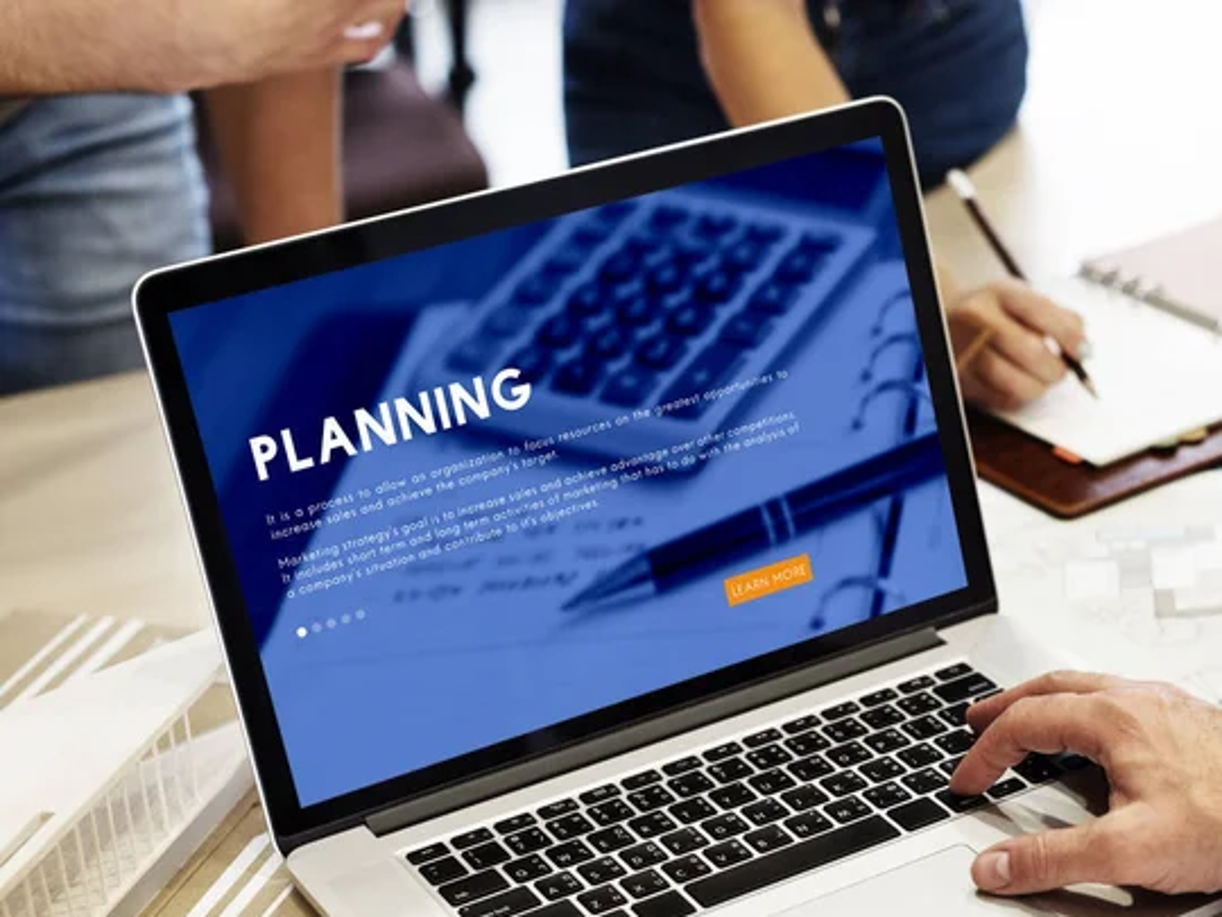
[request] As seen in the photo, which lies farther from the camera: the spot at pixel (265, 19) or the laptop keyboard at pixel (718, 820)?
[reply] the spot at pixel (265, 19)
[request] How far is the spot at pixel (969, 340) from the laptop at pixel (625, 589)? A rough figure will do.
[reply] 15 inches
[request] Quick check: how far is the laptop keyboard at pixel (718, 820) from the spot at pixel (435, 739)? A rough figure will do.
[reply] 5 inches
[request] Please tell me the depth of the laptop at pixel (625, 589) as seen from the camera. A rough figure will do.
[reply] 47 inches
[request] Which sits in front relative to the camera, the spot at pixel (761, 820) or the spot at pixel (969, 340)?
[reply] the spot at pixel (761, 820)
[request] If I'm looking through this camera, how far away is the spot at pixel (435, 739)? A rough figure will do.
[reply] 45 inches
